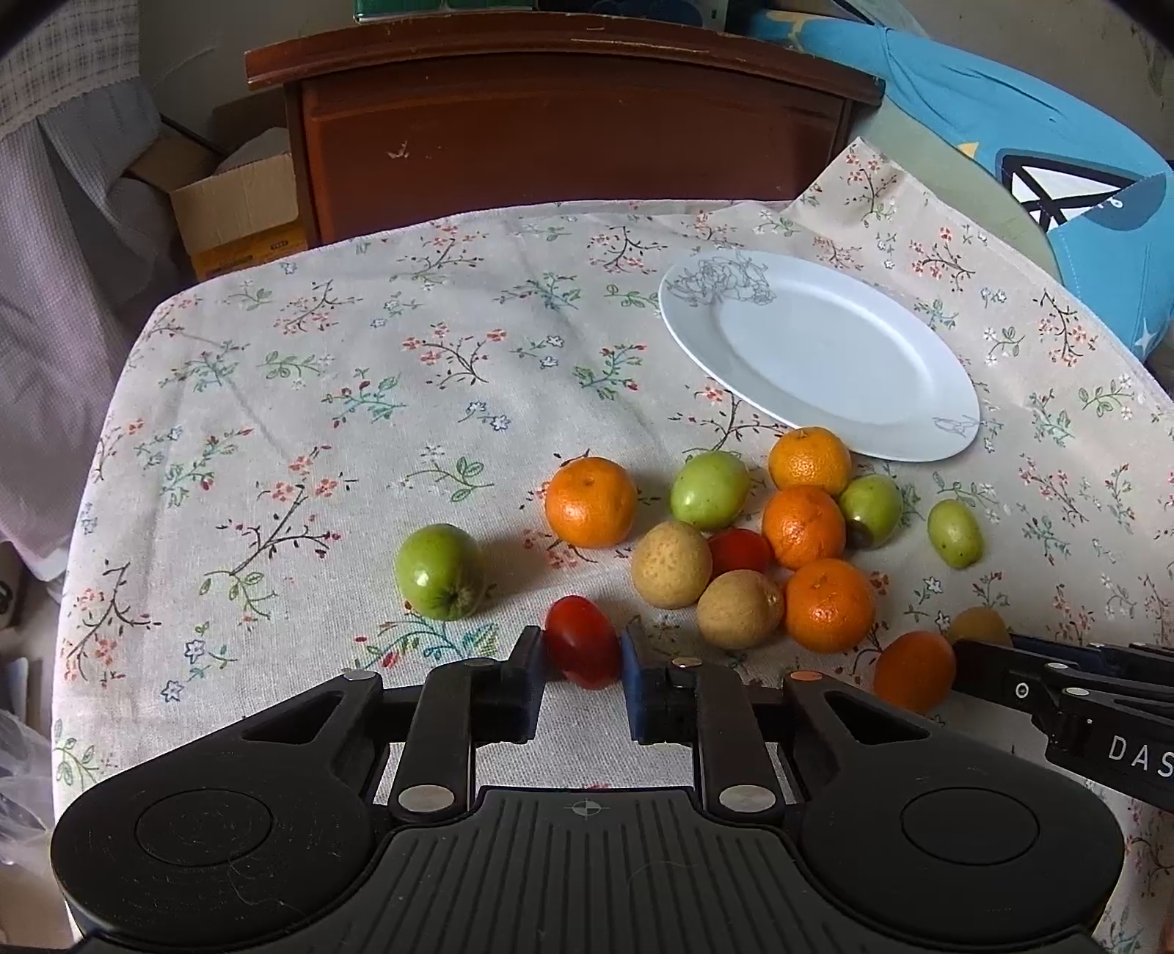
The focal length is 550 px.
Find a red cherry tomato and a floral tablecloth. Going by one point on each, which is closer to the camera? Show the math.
Red cherry tomato: pixel (580, 641), depth ≈ 15.4 cm
Floral tablecloth: pixel (330, 410), depth ≈ 23.1 cm
Depths: 15.4 < 23.1
Closer: red cherry tomato
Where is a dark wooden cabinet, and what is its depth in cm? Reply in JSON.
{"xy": [557, 124], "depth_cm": 31.4}
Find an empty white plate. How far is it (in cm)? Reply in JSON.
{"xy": [880, 425], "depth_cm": 24.6}
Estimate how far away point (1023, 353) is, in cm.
29.1
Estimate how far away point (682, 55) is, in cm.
27.8
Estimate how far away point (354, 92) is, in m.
0.249
